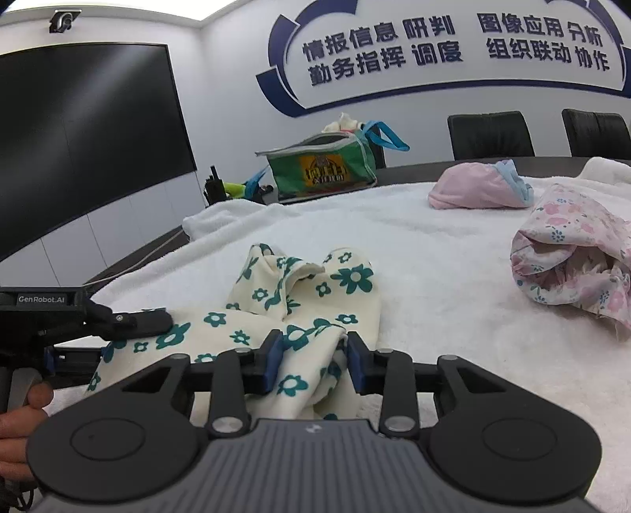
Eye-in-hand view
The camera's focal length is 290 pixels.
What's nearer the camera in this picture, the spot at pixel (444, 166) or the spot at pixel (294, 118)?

Of the spot at pixel (444, 166) and the spot at pixel (294, 118), the lower depth value goes to the spot at pixel (444, 166).

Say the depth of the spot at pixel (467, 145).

In camera coordinates, the spot at pixel (467, 145) has a depth of 1.38 meters.

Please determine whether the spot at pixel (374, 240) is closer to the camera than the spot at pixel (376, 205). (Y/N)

Y

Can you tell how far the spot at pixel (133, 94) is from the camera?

The camera is separated from the spot at pixel (133, 94) by 1.83 meters.

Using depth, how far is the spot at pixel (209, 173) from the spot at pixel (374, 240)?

Measured in 3D, the distance from the spot at pixel (209, 173) to the spot at pixel (374, 240) is 2.74 meters.

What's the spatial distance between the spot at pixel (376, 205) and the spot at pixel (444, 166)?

The direct distance between the spot at pixel (376, 205) and the spot at pixel (444, 166) works out to 0.46 meters.

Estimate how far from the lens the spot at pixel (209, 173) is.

The distance from the camera to the spot at pixel (209, 173) is 2.71 meters.

